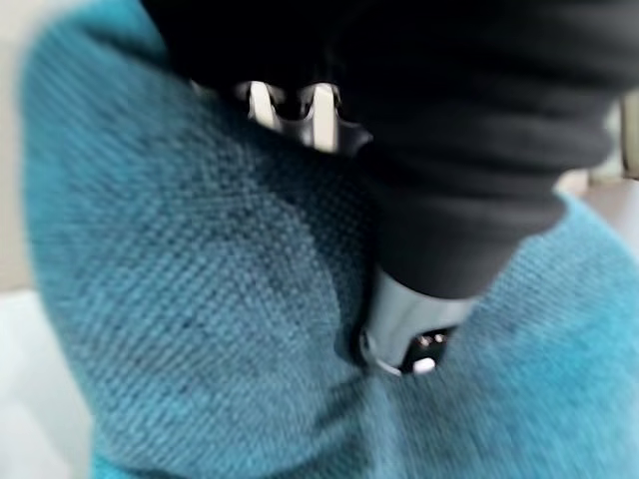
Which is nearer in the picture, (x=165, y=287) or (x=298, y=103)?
(x=165, y=287)

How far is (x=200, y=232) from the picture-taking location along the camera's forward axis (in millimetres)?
73

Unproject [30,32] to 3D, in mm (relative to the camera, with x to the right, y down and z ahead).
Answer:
(-152, -109, 151)

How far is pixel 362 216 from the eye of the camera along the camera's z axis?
8.0cm

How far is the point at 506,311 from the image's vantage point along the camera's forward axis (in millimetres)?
91

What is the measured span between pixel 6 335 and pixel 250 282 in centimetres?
14.0

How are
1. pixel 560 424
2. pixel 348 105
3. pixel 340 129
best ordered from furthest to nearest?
pixel 340 129 → pixel 560 424 → pixel 348 105

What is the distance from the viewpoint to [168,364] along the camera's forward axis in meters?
0.074

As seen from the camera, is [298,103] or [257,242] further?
[298,103]

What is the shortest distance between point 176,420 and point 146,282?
0.036m

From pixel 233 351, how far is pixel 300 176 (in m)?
0.047

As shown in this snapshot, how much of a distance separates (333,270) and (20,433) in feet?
0.494

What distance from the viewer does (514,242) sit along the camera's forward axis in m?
0.061

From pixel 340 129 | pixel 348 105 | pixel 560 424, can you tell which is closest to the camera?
pixel 348 105

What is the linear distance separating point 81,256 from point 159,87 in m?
0.042

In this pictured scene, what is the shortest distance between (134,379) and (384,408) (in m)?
0.068

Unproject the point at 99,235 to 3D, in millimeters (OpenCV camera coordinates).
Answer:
(-52, -3, 69)

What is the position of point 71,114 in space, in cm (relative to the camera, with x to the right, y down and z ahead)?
(-5.6, -2.9, 6.7)

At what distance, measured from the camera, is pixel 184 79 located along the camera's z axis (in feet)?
0.241

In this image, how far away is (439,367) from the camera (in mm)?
92

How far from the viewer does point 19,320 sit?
138 mm

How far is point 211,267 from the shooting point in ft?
0.241

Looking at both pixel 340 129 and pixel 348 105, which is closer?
pixel 348 105
